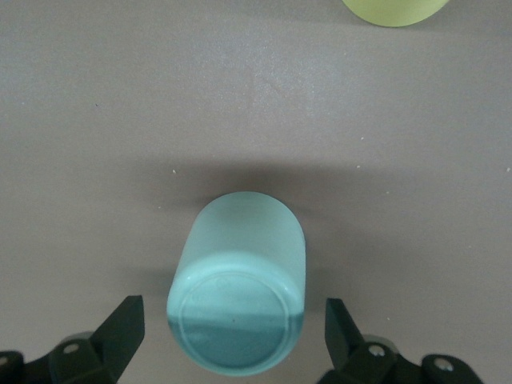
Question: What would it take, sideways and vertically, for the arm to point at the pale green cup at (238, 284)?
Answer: Right 0.3 cm / up 3.1 cm

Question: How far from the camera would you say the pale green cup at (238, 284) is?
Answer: 11.6 cm

